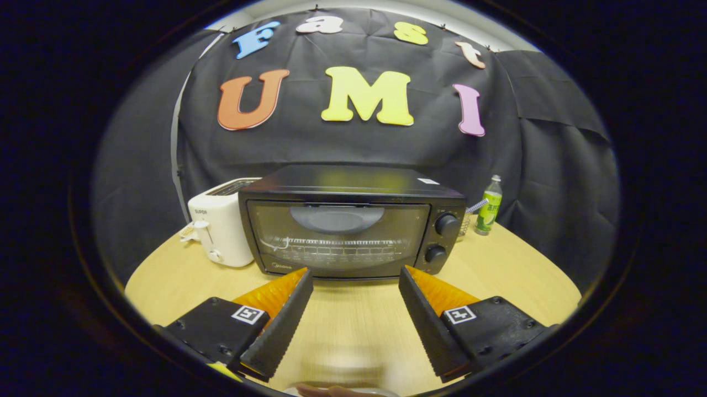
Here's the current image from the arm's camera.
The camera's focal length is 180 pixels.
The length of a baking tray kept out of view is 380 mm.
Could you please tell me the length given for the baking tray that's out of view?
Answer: 380 mm
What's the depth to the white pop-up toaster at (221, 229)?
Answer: 23.9 cm
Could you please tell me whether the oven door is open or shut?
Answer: The oven door is shut.
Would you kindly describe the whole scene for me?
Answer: A black toaster oven sits on a light wooden table, with a white toaster on its left and a green-labelled bottle on its right. Behind the table, colourful letters are fixed to a black cloth backdrop. Two gripper fingers with orange and black parts reach in from the bottom of the view.
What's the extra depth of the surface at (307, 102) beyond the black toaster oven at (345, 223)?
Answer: 30.5 cm
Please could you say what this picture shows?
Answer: It shows a fisheye view of a gripper facing kitchen appliances on a wooden table, in front of a black backdrop with colourful letters.
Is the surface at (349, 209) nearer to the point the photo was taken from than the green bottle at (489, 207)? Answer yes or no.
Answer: Yes
